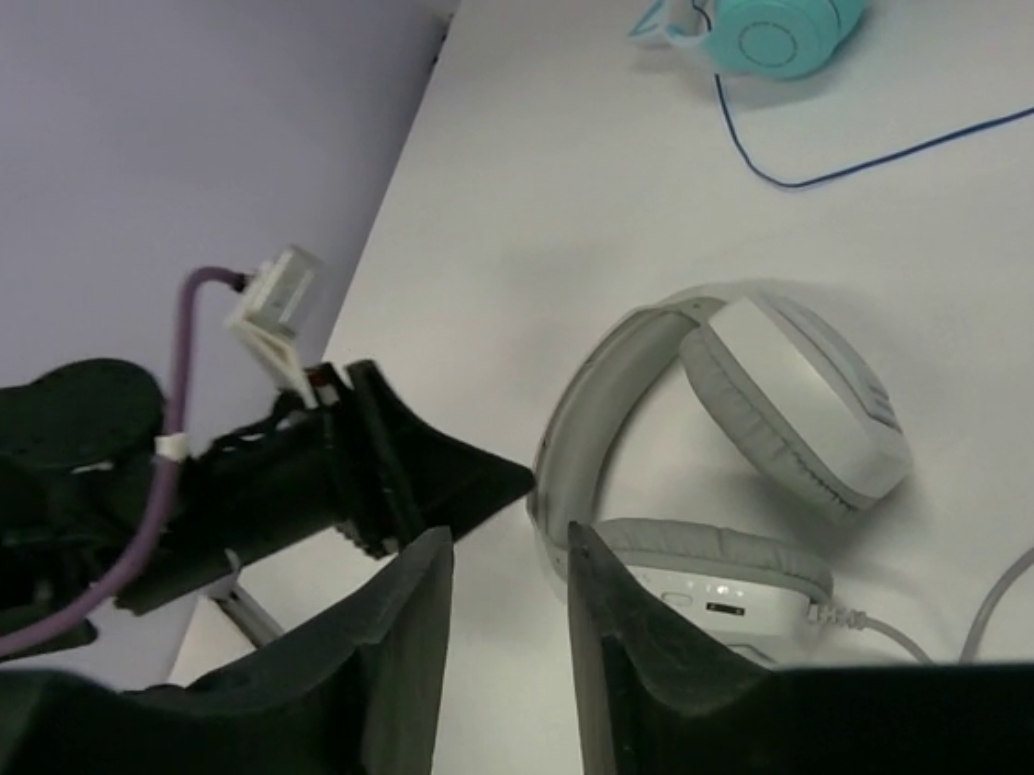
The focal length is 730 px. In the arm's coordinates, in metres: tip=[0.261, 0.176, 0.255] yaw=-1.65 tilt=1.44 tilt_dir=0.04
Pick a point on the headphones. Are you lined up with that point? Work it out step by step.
Headphones: pixel (761, 37)
Going straight down, the gripper lands at: (918, 691)
Gap right in the picture: about 0.031 m (as if seen from straight overhead; perspective puts the point's pixel left of the landing spot)
Gap up in the picture: about 0.335 m
Picture right, in the arm's axes = (cos(yaw), sin(yaw)) = (cos(-1.65), sin(-1.65)) = (-0.079, -0.997)
Picture up, in the arm's axes = (-sin(yaw), cos(yaw)) = (0.997, -0.079)
Move = gap right * picture right + gap up * picture up = 0.031 * (-0.079, -0.997) + 0.335 * (0.997, -0.079) = (0.332, -0.057) m
Target = tip + move = (0.261, 0.176) + (0.332, -0.057) = (0.593, 0.119) m
Distance to move = sqrt(0.332^2 + (-0.057)^2) = 0.337 m
Lined up (within 0.02 m)? 0.337 >= 0.02, so no
